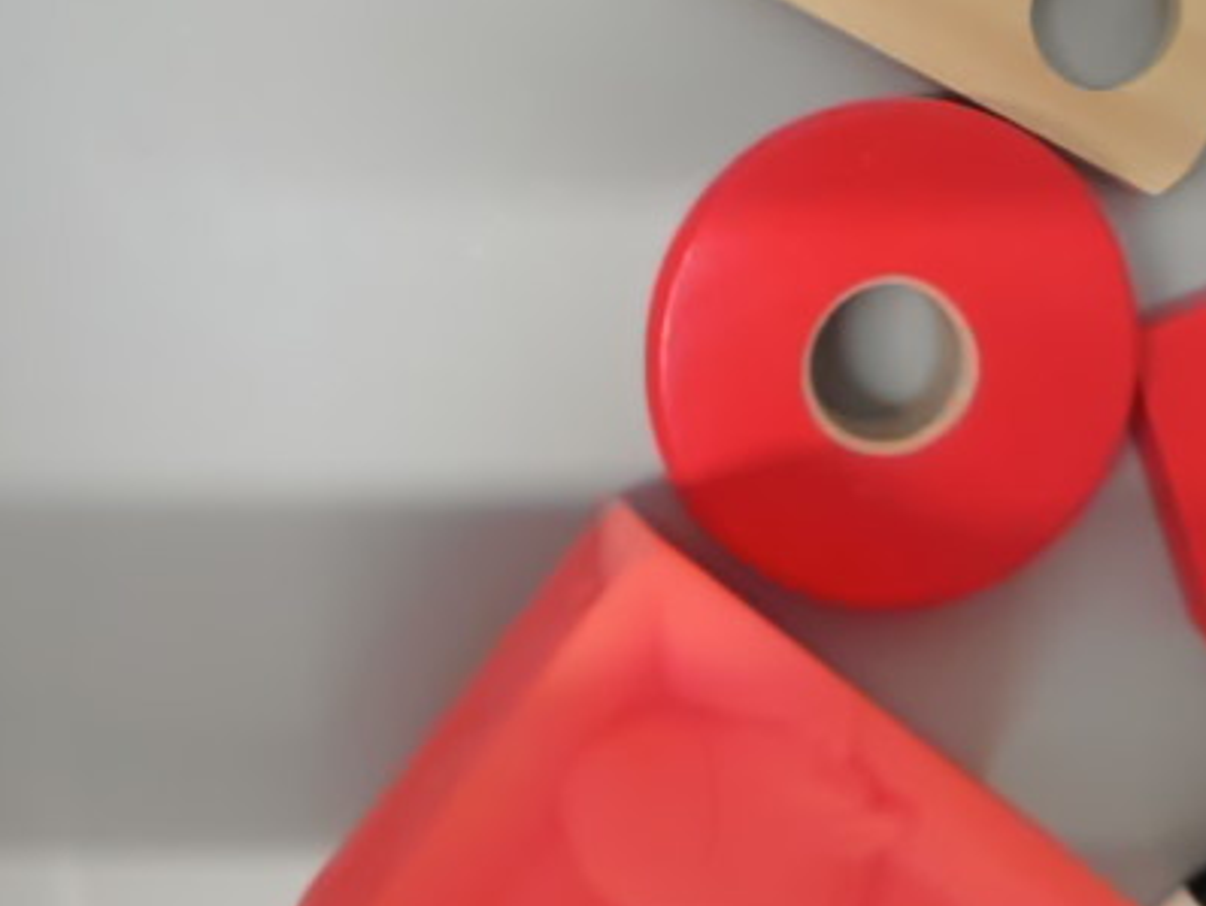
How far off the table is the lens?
about 0.158m
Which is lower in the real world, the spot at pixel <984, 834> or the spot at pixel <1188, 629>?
the spot at pixel <1188, 629>
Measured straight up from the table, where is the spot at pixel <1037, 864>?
about 0.052m
